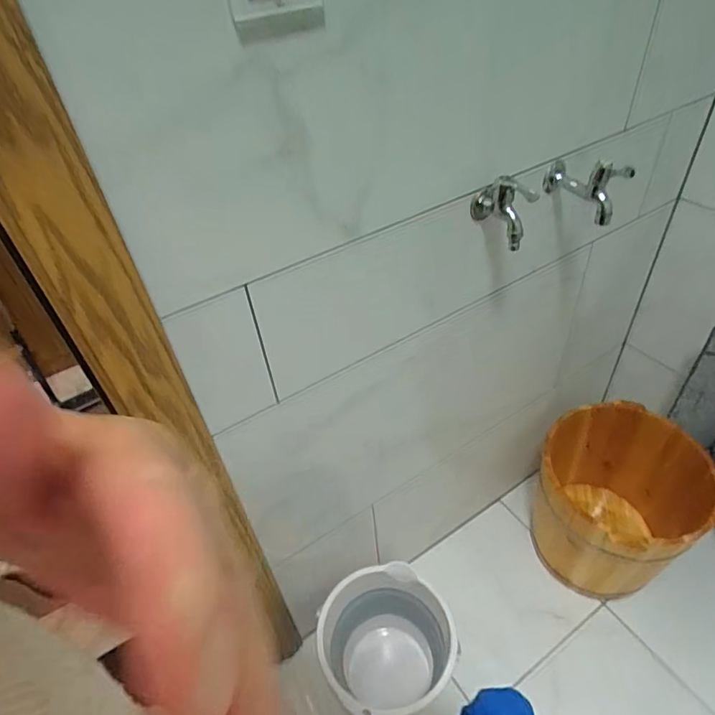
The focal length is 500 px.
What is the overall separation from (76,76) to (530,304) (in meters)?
0.780

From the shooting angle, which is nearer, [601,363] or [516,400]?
[516,400]

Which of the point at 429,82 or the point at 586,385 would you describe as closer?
the point at 429,82

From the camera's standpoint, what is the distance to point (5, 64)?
33.8cm

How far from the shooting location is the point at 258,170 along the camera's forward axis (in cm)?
54.3

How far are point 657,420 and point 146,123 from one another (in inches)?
46.40

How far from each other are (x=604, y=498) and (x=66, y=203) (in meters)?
1.467

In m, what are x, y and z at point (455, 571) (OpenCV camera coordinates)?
(0.259, 0.566, 1.330)

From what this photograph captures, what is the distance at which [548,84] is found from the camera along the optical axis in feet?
2.197

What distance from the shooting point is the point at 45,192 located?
0.395 m

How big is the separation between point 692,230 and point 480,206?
0.687m

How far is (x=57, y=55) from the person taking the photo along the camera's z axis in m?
0.488

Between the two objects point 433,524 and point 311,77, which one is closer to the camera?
point 311,77

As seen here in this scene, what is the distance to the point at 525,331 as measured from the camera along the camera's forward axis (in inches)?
39.53

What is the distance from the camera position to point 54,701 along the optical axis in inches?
8.39

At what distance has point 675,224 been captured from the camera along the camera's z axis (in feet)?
3.581

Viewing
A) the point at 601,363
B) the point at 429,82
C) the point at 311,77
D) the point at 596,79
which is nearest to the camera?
the point at 311,77

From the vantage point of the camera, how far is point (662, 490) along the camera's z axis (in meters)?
1.227

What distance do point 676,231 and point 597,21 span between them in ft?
2.034

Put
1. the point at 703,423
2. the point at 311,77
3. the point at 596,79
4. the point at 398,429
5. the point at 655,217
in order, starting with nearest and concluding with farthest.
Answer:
the point at 311,77
the point at 596,79
the point at 398,429
the point at 655,217
the point at 703,423

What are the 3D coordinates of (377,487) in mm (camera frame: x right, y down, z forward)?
(39, 253, 985)

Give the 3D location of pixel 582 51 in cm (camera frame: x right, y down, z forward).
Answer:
(29.9, -40.7, 67.0)

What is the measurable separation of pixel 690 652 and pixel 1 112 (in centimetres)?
168.2
